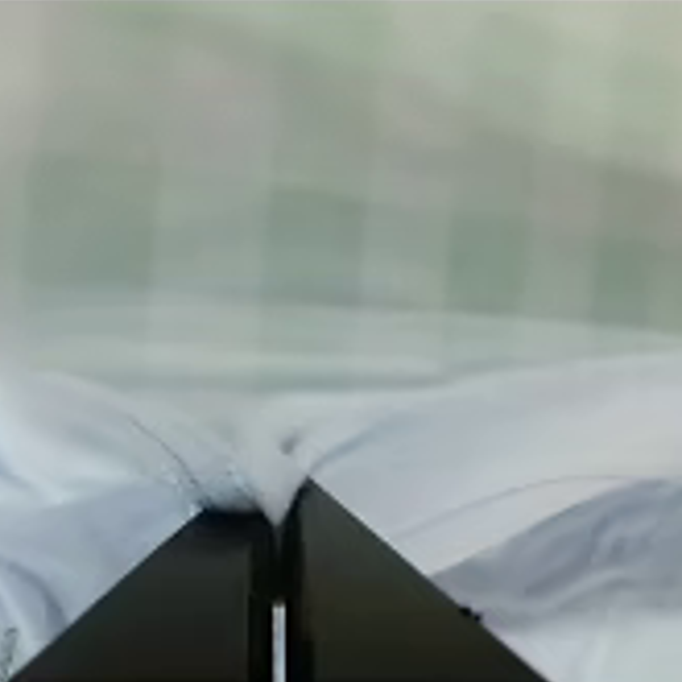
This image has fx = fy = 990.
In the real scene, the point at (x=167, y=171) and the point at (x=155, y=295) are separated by 37 mm, point to point.
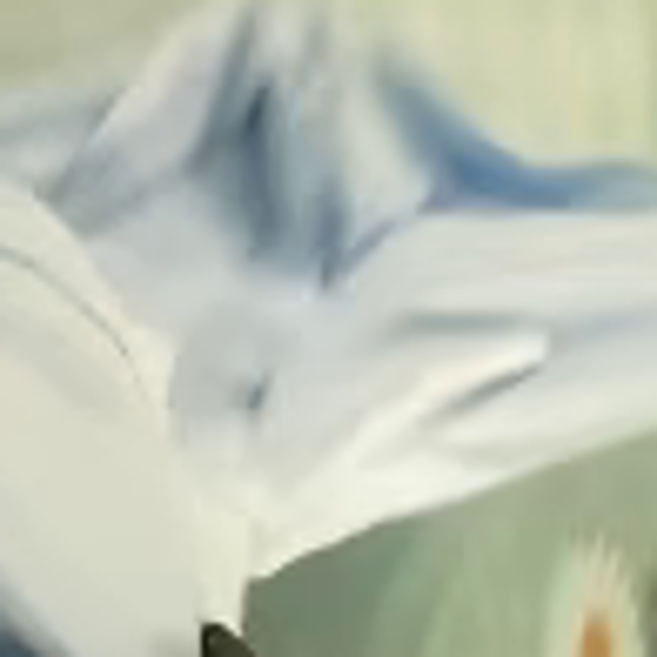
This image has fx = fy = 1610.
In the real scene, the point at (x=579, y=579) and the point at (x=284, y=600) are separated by 249 mm, point to point.
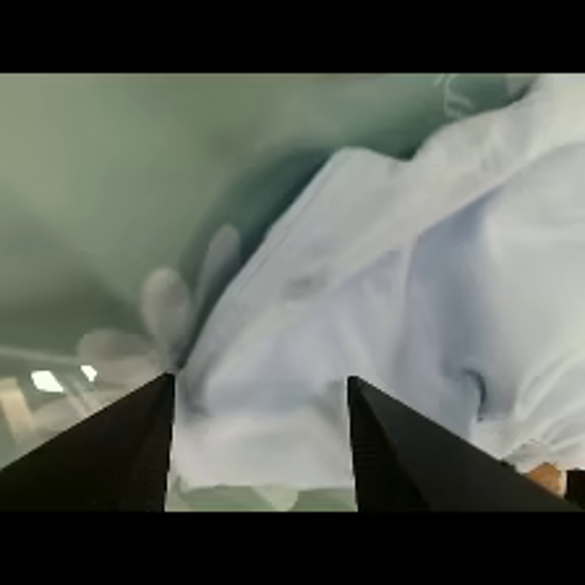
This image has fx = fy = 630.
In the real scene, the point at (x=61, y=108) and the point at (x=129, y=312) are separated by 59 mm, point to point.
